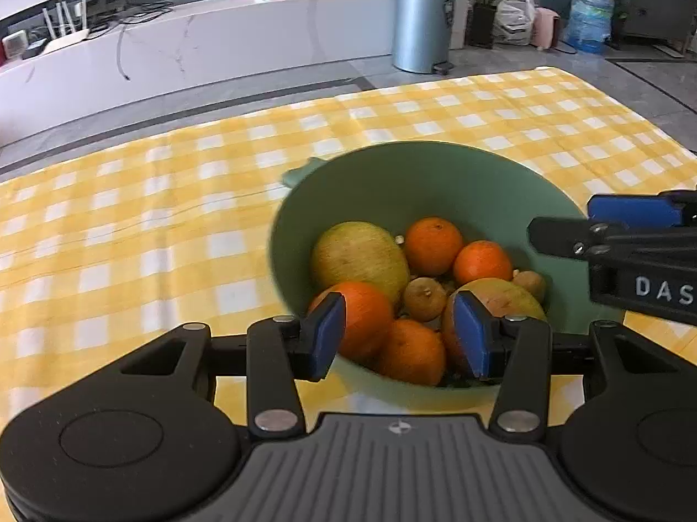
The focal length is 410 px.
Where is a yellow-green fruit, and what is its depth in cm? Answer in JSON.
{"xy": [358, 251], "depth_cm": 24.1}
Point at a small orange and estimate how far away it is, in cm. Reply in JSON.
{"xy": [432, 241], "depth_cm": 29.0}
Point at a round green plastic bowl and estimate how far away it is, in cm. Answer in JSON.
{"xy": [398, 184], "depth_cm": 30.8}
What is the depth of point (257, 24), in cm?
142.6
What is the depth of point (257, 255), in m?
0.310
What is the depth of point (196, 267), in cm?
29.3
